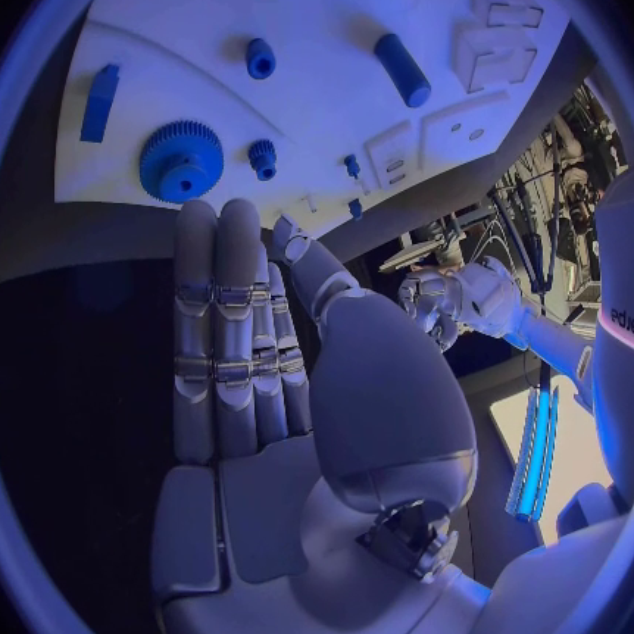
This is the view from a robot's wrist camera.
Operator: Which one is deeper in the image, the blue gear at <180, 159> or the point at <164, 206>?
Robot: The point at <164, 206> is the farther one.
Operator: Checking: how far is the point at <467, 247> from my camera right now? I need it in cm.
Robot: About 118.3 centimetres.
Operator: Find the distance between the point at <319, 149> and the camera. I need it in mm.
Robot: About 160 millimetres.
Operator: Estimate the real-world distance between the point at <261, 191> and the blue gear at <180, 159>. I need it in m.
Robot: It comes to 0.102 metres.
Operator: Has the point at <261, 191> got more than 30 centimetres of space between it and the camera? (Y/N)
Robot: N
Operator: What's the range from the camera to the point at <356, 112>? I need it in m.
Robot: The point at <356, 112> sits about 0.128 metres away.
